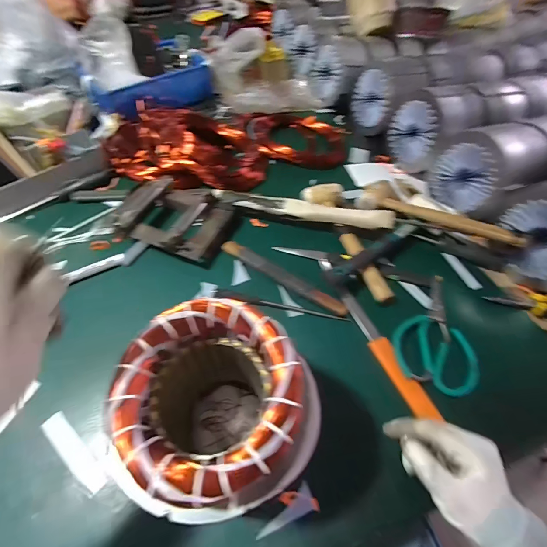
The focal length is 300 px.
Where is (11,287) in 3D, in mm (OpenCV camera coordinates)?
(-148, 8, 167)

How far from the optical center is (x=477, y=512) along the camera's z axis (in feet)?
0.857

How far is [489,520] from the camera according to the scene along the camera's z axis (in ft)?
0.852

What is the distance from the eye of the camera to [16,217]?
0.551 metres

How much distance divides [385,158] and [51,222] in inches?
29.18

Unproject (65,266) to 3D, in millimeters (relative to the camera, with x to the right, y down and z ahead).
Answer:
(-364, -12, 518)

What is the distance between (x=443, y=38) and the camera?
2.587ft

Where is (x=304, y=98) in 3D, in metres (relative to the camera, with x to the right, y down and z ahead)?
(0.087, -0.489, 0.828)

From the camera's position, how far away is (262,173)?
0.641 meters

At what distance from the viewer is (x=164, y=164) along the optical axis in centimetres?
64.7

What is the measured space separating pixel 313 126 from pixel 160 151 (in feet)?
1.198

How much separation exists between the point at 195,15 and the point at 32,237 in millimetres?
1100

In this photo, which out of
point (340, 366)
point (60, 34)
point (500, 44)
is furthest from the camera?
point (500, 44)

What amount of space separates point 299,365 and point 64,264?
1.621 ft

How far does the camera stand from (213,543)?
1.015 ft

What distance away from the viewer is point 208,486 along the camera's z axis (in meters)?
0.174

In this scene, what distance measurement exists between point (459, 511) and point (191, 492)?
0.247 m

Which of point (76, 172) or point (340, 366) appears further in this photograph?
point (76, 172)

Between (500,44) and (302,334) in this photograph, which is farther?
(500,44)

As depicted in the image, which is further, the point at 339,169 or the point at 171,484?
the point at 339,169

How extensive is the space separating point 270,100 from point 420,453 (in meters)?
0.827

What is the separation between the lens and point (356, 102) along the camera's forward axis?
764 mm

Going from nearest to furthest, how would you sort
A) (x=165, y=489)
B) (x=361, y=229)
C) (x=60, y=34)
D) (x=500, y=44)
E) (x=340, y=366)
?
1. (x=165, y=489)
2. (x=340, y=366)
3. (x=361, y=229)
4. (x=60, y=34)
5. (x=500, y=44)
